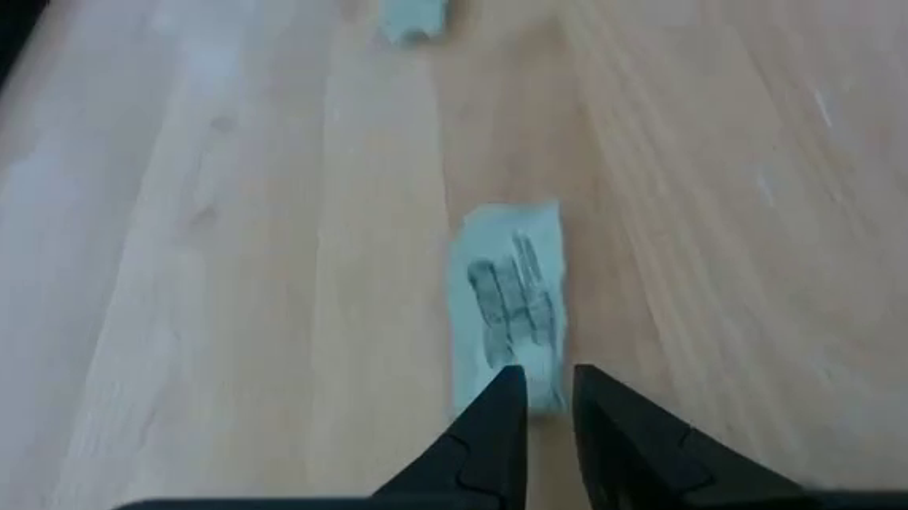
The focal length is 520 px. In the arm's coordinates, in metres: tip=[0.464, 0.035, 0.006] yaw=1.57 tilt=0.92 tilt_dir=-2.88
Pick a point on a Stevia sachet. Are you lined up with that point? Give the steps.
Stevia sachet: pixel (512, 315)
Going straight down, the gripper lands at: (556, 396)
Offset right in the picture ≈ -0.010 m
Offset up in the picture ≈ 0.022 m
Picture right, in the arm's axes = (cos(yaw), sin(yaw)) = (cos(1.57), sin(1.57)) = (0.001, 1.000)
Picture up, in the arm's axes = (-sin(yaw), cos(yaw)) = (-1.000, 0.001)
Move = offset right × picture right + offset up × picture up = -0.010 × (0.001, 1.000) + 0.022 × (-1.000, 0.001) = (-0.022, -0.010) m
Goal = tip + move = (0.464, 0.035) + (-0.022, -0.010) = (0.442, 0.025) m
Distance to move = √((-0.022)² + (-0.010)²) = 0.024 m
Lined up (within 0.02 m)? 0.024 ≥ 0.02, so no
